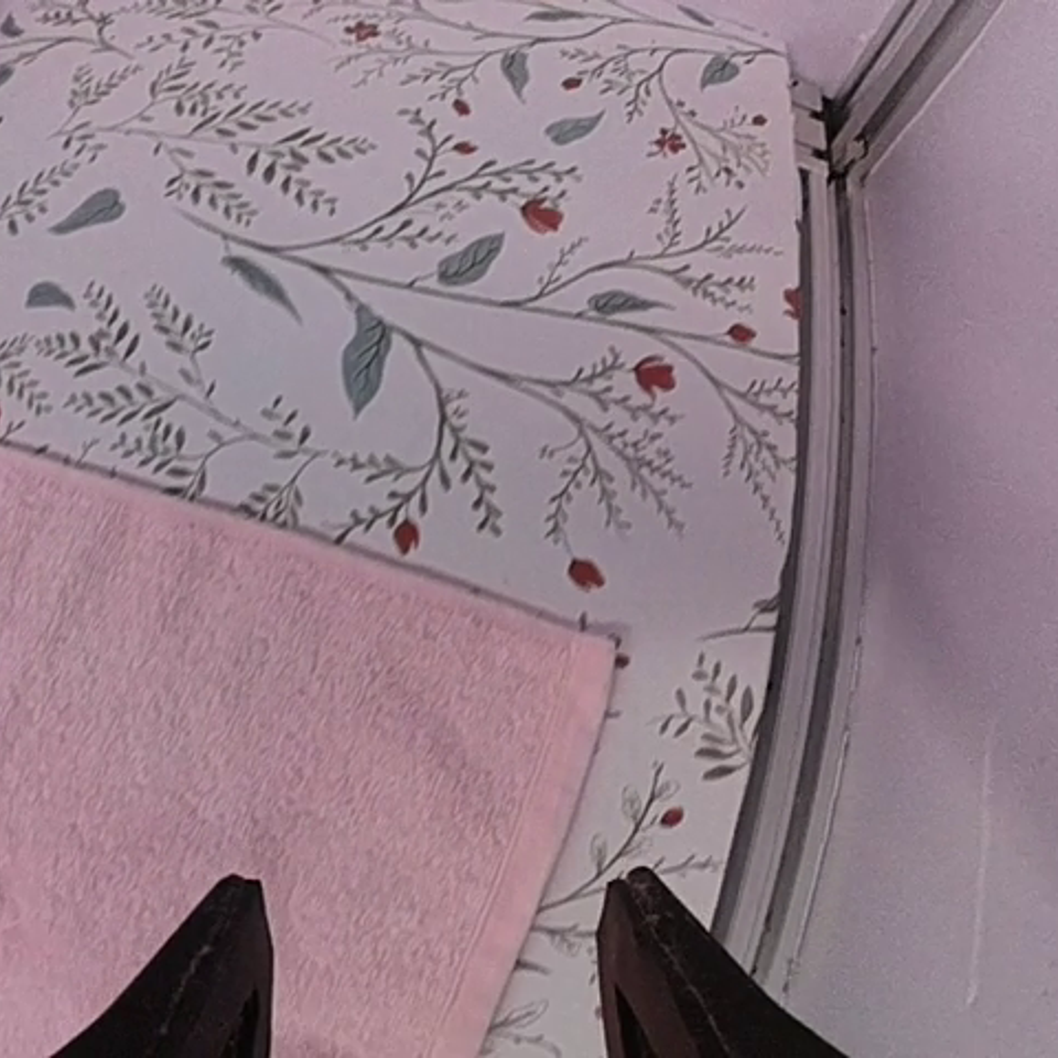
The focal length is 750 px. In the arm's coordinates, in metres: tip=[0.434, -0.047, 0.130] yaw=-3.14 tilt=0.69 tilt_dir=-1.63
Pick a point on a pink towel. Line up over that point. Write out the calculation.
Pink towel: at (31, 699)
Where the gripper would land: (412, 801)
Offset right in the picture ~ -0.122 m
Offset up in the picture ~ 0.028 m
Picture right, in the arm's axes = (cos(yaw), sin(yaw)) = (cos(-3.14), sin(-3.14)) = (-1.000, -0.002)
Picture up, in the arm's axes = (-sin(yaw), cos(yaw)) = (0.002, -1.000)
Move = offset right * picture right + offset up * picture up = -0.122 * (-1.000, -0.002) + 0.028 * (0.002, -1.000) = (0.122, -0.028) m
Goal = tip + move = (0.434, -0.047) + (0.122, -0.028) = (0.556, -0.075) m
Distance to move = sqrt(0.122**2 + (-0.028)**2) = 0.125 m
Lined up before moving (within 0.02 m)? 0.125 >= 0.02, so no
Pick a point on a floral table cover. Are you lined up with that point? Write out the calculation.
Floral table cover: at (413, 281)
Where the gripper would land: (412, 801)
Offset right in the picture ~ 0.003 m
Offset up in the picture ~ 0.171 m
Picture right, in the arm's axes = (cos(yaw), sin(yaw)) = (cos(-3.14), sin(-3.14)) = (-1.000, -0.002)
Picture up, in the arm's axes = (-sin(yaw), cos(yaw)) = (0.002, -1.000)
Move = offset right * picture right + offset up * picture up = 0.003 * (-1.000, -0.002) + 0.171 * (0.002, -1.000) = (-0.003, -0.171) m
Goal = tip + move = (0.434, -0.047) + (-0.003, -0.171) = (0.431, -0.218) m
Distance to move = sqrt((-0.003)**2 + (-0.171)**2) = 0.171 m
Lined up (within 0.02 m)? 0.171 >= 0.02, so no
